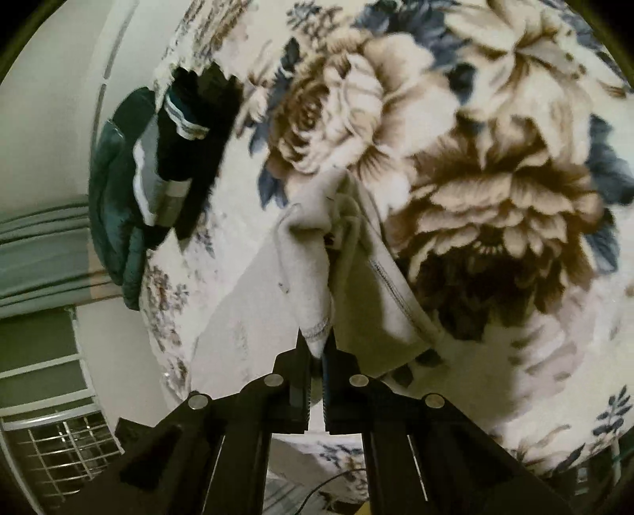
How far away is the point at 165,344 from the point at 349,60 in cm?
100.5

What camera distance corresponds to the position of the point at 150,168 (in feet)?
1.069

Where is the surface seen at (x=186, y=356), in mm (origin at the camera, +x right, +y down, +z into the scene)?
(-389, 268, 619)

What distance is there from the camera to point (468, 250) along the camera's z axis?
0.144 meters

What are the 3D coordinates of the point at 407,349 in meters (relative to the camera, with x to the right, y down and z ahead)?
(0.072, 0.065, 0.176)

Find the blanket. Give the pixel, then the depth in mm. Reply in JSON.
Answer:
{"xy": [495, 178], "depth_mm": 120}

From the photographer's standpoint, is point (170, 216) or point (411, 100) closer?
point (411, 100)

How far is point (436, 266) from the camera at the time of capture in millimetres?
161

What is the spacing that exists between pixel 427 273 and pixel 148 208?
16.76 inches

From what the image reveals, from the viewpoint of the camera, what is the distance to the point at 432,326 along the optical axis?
0.166 m

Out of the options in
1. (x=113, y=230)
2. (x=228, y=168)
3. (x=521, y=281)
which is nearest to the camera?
(x=521, y=281)

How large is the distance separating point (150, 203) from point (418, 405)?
445 millimetres

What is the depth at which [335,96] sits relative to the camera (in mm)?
188

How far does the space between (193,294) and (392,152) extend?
1.582 feet

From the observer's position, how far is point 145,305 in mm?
955

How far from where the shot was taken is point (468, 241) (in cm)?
14.2

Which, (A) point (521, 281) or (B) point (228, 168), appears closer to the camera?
(A) point (521, 281)

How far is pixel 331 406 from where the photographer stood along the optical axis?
0.068m
